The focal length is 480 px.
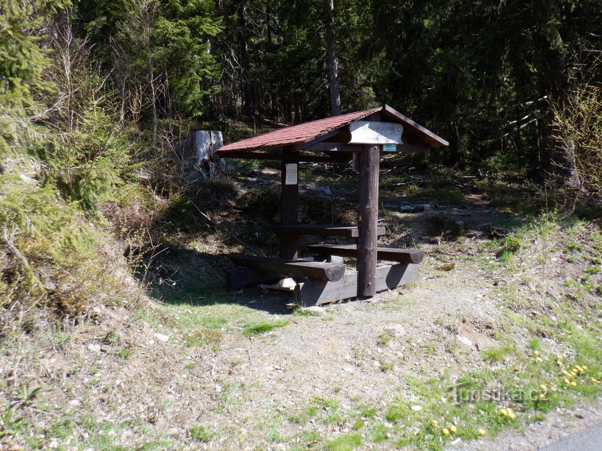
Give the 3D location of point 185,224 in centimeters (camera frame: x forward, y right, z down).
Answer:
(960, -230, -3)

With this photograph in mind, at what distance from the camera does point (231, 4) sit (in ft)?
60.0

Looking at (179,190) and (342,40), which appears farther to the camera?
(342,40)

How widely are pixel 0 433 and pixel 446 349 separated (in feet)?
14.7

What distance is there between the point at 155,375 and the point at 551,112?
37.5 feet

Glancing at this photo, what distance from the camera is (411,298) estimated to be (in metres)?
7.22

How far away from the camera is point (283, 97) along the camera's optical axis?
22.0m

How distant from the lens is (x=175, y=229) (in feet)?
30.8

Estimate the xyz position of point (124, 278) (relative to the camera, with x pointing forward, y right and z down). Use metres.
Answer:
(5.48, -2.00, 0.60)

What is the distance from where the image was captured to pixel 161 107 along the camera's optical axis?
12000 millimetres

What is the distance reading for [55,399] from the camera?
3.93 metres

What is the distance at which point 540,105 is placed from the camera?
1280cm

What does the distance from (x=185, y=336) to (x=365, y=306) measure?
2.73 m

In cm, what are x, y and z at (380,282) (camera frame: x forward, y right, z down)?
(759, 125, 89)

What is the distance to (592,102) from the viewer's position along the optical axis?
9531mm

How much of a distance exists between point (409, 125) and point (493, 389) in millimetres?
4032

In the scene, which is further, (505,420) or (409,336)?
(409,336)

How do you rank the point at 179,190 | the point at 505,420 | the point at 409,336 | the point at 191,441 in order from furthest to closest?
1. the point at 179,190
2. the point at 409,336
3. the point at 505,420
4. the point at 191,441

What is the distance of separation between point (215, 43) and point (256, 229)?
10.3 metres

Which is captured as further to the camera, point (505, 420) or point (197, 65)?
point (197, 65)

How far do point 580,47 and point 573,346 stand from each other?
7.56m

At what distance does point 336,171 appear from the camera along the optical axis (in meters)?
15.4

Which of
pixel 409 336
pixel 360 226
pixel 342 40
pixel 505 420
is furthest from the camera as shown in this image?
pixel 342 40
